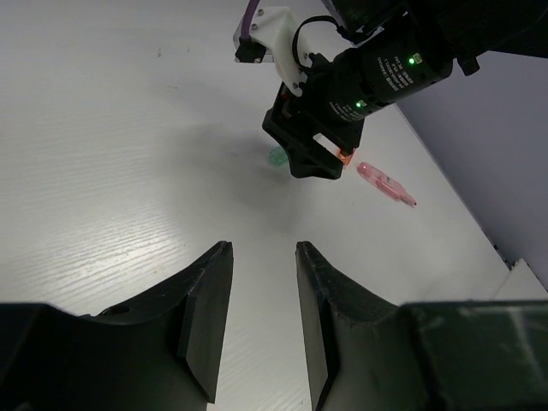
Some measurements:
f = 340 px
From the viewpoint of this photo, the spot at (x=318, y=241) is 15.6 in away.
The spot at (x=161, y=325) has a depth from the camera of 2.4 in.
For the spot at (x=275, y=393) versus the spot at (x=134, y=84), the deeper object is the spot at (x=134, y=84).
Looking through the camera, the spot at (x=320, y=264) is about 4.4 in away.
